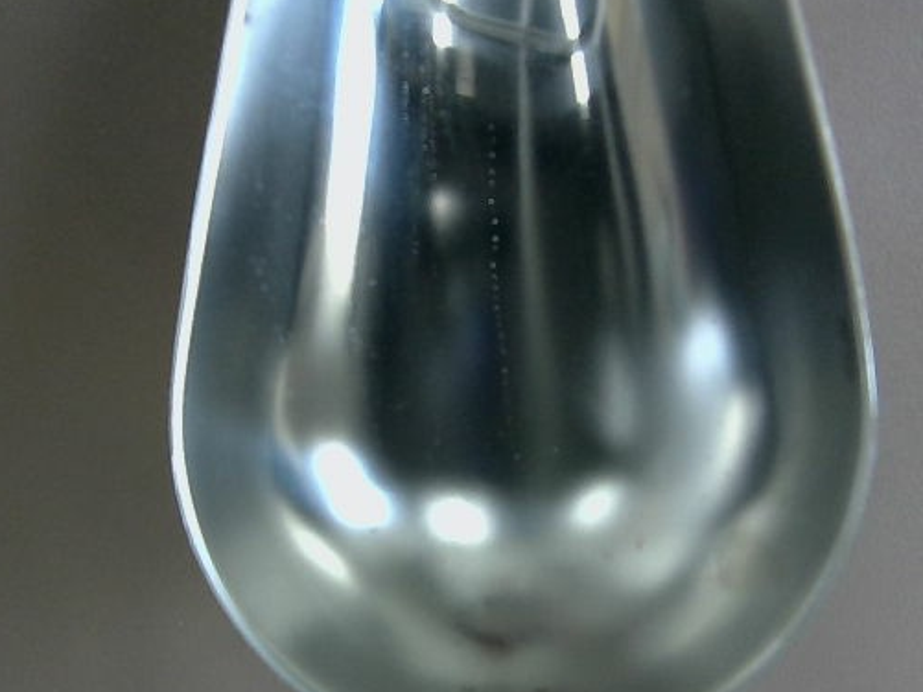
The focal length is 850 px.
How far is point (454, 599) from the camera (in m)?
0.134
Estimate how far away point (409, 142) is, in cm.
14.4
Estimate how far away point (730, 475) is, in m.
0.142
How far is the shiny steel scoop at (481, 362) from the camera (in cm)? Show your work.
True size ≈ 12.2 cm
Edges: (177, 362), (870, 362)
Apparent size = 870 − 177 = 693 px
Depth = focal length × true size ÷ apparent size = 850 × 12.2 ÷ 693 = 15.0 cm
